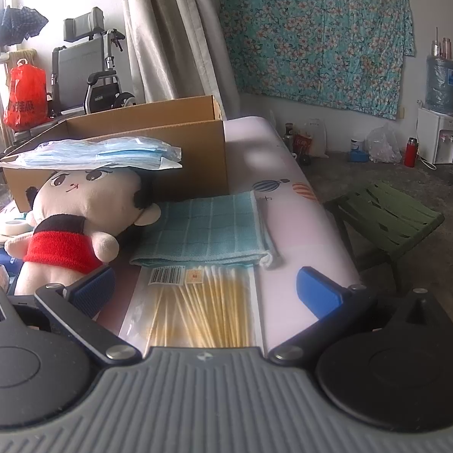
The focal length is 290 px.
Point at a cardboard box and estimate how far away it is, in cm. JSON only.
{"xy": [189, 124], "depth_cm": 38.2}
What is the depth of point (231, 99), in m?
1.536
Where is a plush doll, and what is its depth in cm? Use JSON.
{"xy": [79, 212], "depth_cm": 27.7}
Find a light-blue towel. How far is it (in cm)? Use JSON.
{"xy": [219, 229], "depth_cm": 35.1}
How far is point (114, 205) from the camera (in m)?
0.291
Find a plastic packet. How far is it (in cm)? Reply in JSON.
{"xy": [180, 305], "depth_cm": 25.4}
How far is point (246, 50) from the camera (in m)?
1.424
